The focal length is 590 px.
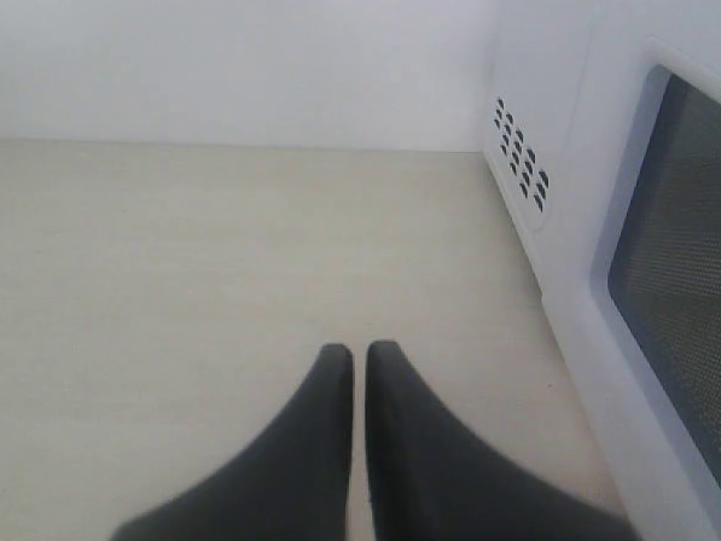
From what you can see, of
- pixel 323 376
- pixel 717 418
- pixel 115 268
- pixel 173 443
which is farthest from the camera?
pixel 115 268

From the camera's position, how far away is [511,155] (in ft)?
1.65

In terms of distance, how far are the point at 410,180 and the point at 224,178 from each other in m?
0.19

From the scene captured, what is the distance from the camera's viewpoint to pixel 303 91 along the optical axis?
590 millimetres

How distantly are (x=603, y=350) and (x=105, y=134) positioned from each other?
1.770 feet

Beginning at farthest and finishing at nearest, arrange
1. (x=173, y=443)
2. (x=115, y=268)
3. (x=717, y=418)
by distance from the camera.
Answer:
1. (x=115, y=268)
2. (x=173, y=443)
3. (x=717, y=418)

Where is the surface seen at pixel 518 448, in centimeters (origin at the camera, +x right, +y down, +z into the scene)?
(8.6, 9.7, 32.9)

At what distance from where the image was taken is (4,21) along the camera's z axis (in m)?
0.56

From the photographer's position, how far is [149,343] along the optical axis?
1.282 ft

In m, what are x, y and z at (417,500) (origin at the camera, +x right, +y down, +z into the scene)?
(0.006, 0.024, 0.063)

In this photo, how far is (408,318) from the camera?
419 millimetres

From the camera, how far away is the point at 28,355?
1.246ft

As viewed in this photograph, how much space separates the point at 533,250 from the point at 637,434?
18.5 centimetres

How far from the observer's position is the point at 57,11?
55.1 cm

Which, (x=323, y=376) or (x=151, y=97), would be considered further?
(x=151, y=97)

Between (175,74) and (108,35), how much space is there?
68 millimetres

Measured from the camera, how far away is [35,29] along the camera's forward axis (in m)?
0.56

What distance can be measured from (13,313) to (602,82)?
0.40m

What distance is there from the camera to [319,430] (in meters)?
0.08

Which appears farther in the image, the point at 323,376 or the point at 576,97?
the point at 576,97

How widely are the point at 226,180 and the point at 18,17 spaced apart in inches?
9.55

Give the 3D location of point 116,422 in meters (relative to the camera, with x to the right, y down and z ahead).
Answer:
(-0.136, 0.084, 0.338)

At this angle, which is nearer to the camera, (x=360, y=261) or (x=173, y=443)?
(x=173, y=443)
